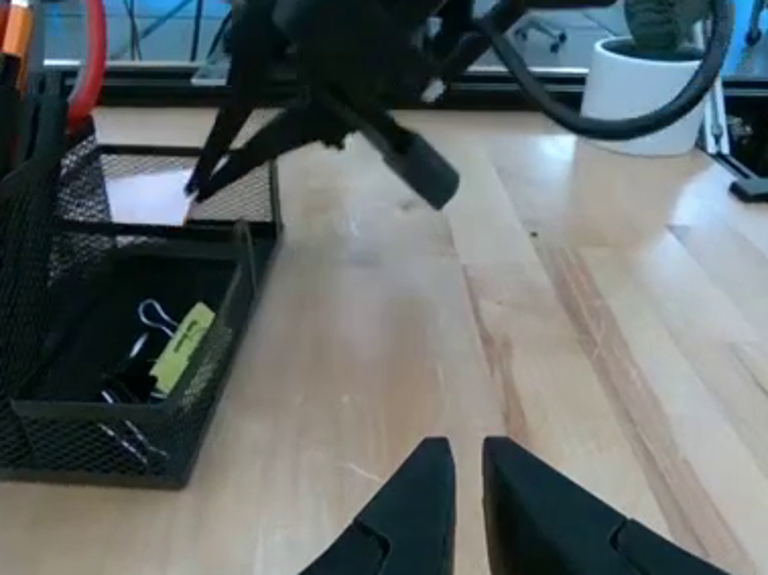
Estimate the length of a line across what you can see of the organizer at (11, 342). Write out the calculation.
Actual span: about 10.8 cm
Opposite edges: (4, 479), (21, 167)
Apparent span = sqrt((21 - 4)^2 + (479 - 167)^2) = 312 px
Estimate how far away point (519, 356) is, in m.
0.305
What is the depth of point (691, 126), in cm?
52.7
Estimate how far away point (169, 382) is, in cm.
24.2
